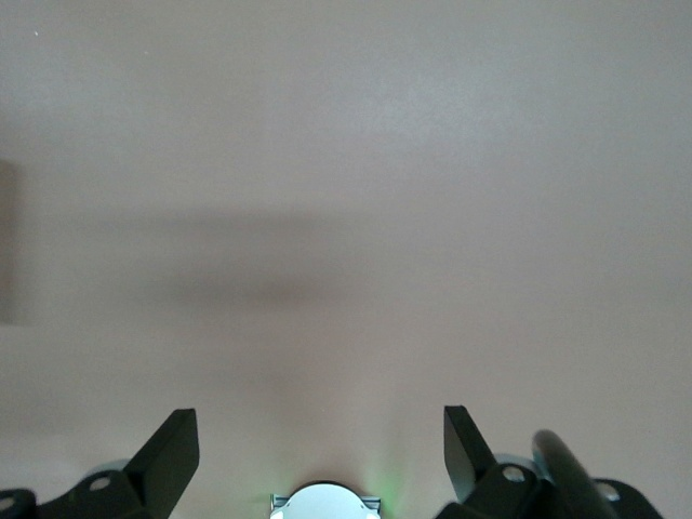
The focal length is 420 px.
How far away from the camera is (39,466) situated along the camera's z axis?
71.1 cm

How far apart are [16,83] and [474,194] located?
64.1 cm

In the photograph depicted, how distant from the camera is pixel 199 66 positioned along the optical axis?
552 mm

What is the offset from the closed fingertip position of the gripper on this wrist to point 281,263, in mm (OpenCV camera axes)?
(-88, -57, 454)

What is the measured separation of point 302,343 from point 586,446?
0.505 meters

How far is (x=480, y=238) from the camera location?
0.606 metres

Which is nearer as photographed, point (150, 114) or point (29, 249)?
point (150, 114)

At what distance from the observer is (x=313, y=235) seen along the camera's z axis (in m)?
0.607

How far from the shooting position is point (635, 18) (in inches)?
21.03

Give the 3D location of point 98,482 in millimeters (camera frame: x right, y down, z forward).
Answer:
(-63, 56, 104)

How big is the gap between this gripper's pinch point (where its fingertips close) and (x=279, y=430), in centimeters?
58.0

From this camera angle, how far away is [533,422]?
0.681m

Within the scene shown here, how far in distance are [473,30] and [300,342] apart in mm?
499

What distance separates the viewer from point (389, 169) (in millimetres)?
583

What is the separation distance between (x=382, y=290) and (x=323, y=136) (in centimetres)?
23.6

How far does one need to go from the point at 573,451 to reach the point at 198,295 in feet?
2.175

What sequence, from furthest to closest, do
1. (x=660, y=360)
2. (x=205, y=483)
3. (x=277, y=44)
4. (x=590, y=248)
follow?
(x=205, y=483)
(x=660, y=360)
(x=590, y=248)
(x=277, y=44)

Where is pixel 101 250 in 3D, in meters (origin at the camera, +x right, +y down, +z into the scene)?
(-0.367, -0.016, 0.616)

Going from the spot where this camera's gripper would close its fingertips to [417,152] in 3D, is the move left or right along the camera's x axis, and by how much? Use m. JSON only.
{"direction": "right", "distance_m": 0.106}

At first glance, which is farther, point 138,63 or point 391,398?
point 391,398

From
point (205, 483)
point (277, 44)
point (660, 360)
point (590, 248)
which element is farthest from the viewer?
point (205, 483)

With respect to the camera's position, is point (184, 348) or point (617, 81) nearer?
point (617, 81)

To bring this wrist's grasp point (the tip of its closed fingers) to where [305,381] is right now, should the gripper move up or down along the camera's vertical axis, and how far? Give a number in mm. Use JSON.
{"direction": "down", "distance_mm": 131}

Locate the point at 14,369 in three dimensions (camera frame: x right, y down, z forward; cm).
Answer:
(-53.6, 17.3, 66.5)

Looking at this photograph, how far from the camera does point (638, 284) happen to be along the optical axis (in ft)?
2.039

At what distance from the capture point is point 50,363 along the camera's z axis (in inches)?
26.08

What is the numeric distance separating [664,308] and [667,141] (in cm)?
24.9
